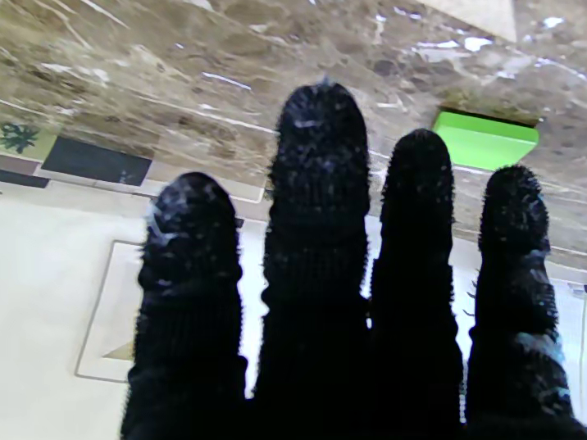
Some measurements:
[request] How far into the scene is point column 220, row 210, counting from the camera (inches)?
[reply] Approximately 3.7 inches.
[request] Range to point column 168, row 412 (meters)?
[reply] Approximately 0.086 meters.
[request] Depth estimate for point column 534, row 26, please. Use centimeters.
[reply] Approximately 14.1 centimeters.
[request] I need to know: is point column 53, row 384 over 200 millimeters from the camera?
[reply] Yes.
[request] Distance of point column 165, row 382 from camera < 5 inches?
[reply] Yes.
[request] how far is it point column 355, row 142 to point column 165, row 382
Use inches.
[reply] Approximately 2.2 inches.
